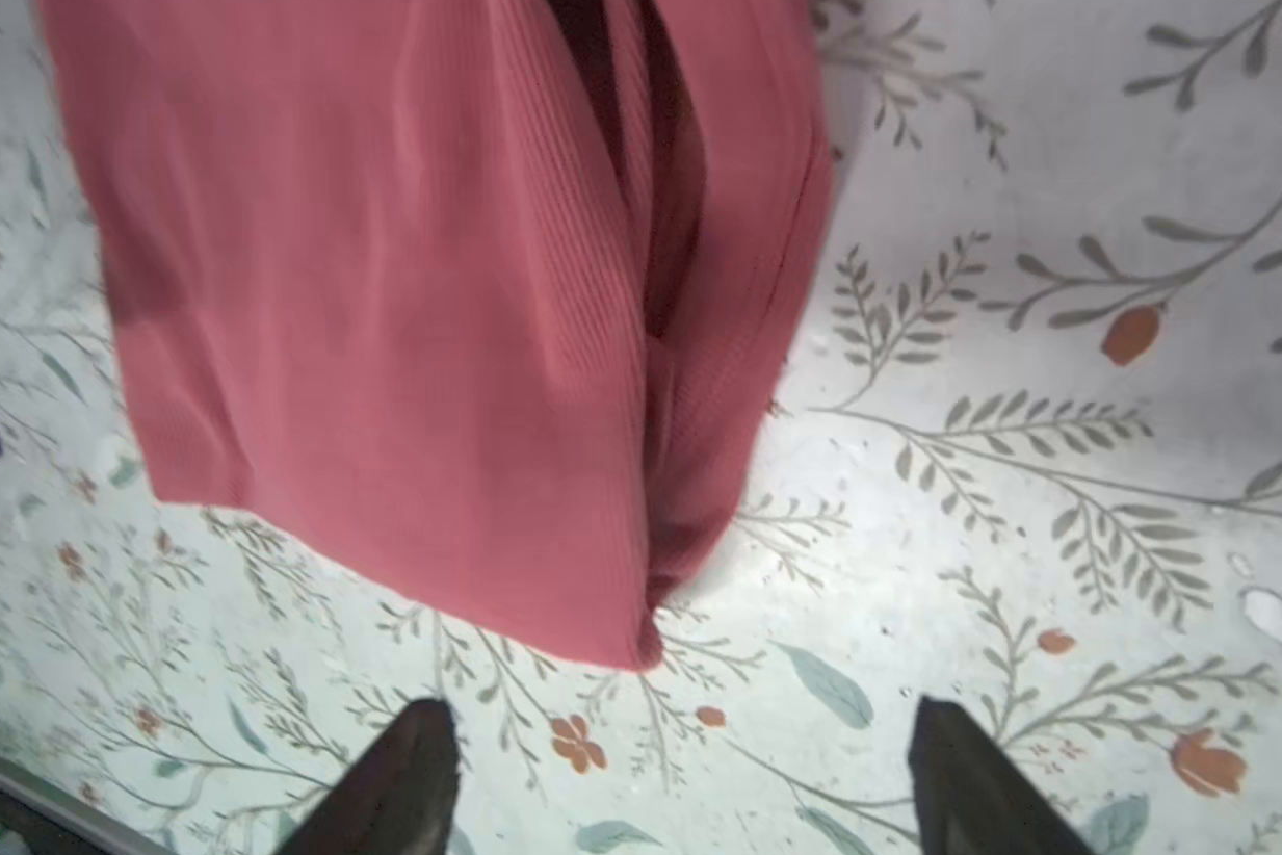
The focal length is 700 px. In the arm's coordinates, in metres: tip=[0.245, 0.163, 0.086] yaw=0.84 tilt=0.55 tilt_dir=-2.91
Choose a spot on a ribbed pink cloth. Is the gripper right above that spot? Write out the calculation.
Ribbed pink cloth: pixel (445, 94)
Spot straight below the gripper: (827, 525)
Gap right in the picture ≈ -0.067 m
Gap up in the picture ≈ 0.089 m
Picture right, in the arm's axes = (cos(yaw), sin(yaw)) = (cos(0.84), sin(0.84)) = (0.667, 0.745)
Picture up, in the arm's axes = (-sin(yaw), cos(yaw)) = (-0.745, 0.667)
Move = gap right × picture right + gap up × picture up = -0.067 × (0.667, 0.745) + 0.089 × (-0.745, 0.667) = (-0.111, 0.009) m
New position = tip + move = (0.245, 0.163) + (-0.111, 0.009) = (0.134, 0.172) m
Distance to move = √((-0.111)² + 0.009²) = 0.111 m
Lined up (within 0.02 m)? 0.111 ≥ 0.02, so no
